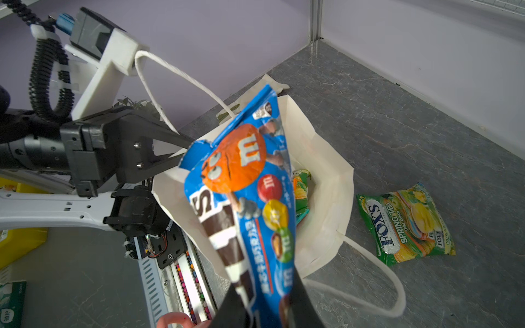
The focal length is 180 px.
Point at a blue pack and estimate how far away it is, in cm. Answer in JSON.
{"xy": [238, 183], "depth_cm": 7.1}
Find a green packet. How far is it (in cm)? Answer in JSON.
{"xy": [402, 217], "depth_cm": 35.2}
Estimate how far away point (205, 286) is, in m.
0.403
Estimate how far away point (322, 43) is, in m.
0.709
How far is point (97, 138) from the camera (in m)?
0.158
